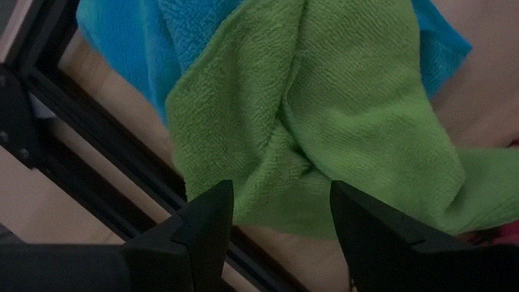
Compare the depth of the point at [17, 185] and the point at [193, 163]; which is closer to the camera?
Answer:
point at [193, 163]
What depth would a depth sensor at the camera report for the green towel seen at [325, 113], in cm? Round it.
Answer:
14
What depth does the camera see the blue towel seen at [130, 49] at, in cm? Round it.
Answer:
16
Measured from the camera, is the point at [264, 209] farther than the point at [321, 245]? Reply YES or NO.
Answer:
NO.
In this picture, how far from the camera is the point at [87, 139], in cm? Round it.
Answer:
22
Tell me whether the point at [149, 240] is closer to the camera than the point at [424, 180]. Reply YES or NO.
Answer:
YES.
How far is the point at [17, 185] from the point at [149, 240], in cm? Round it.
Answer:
29
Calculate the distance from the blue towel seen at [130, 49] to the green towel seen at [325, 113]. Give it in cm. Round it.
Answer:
12
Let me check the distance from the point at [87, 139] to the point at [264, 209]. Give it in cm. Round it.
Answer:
16
